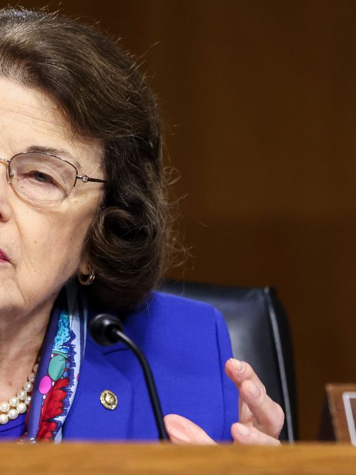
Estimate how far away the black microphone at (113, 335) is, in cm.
388.8
